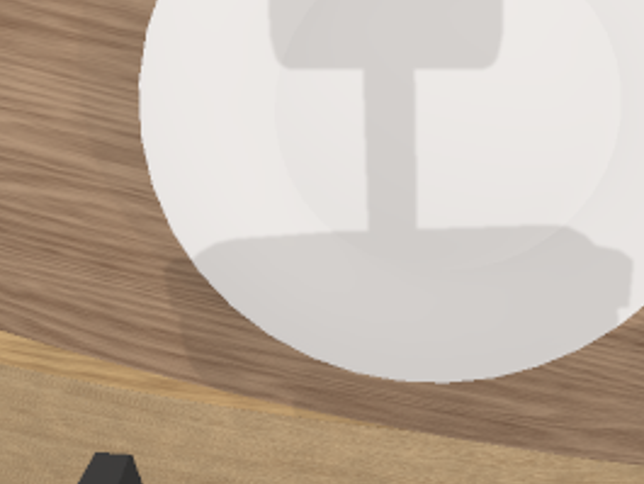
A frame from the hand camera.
Figure out whether the plate at x=443, y=91 or the surface at x=625, y=434 is nearer the camera. Format: JSON
Answer: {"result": "plate at x=443, y=91"}
Which is the more distant of the surface at x=375, y=278 and the surface at x=229, y=434? Format: JSON
Answer: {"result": "surface at x=229, y=434"}
How far back from the lens is the surface at x=582, y=105 (centimetres)? No need to be exact. Format: JSON
Answer: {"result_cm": 30}
